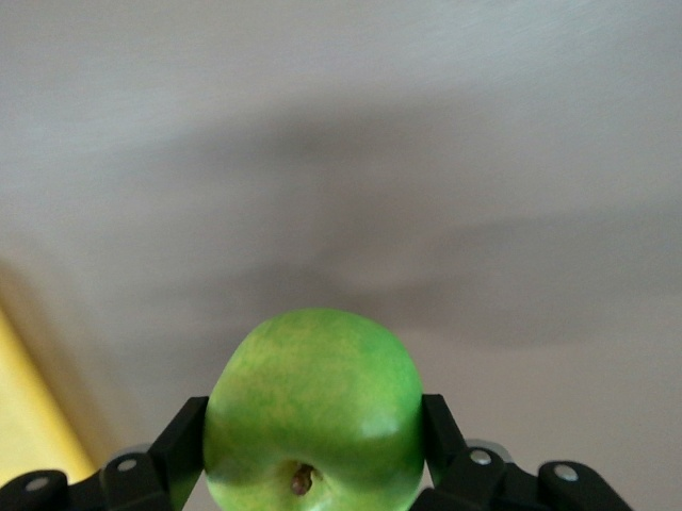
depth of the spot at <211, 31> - 20.7 centimeters
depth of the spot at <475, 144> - 20.6 centimeters
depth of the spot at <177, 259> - 26.9 centimeters
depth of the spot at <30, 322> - 31.9 centimeters
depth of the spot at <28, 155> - 25.7 centimeters
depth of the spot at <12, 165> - 26.3 centimeters
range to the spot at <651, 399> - 24.7 centimeters
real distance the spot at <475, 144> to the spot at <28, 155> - 27.0 centimeters
